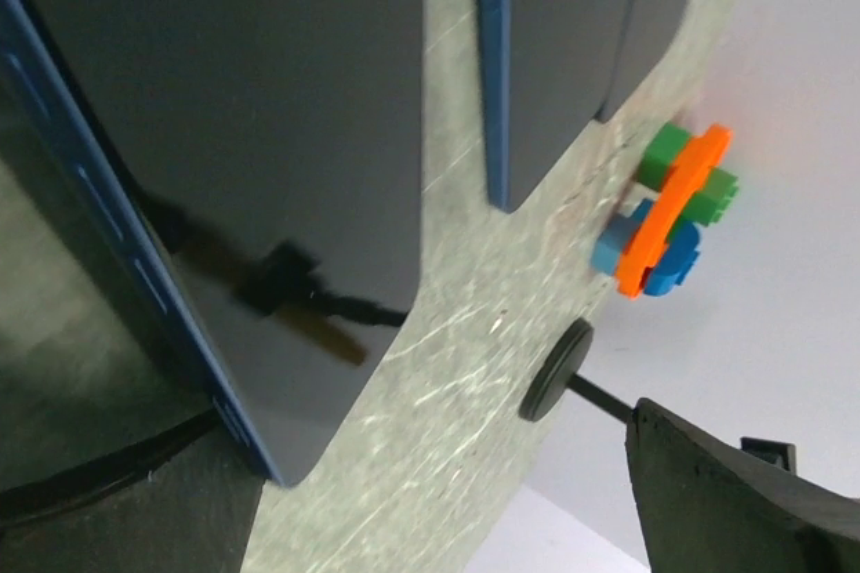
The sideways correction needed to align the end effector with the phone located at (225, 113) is 3 cm left.
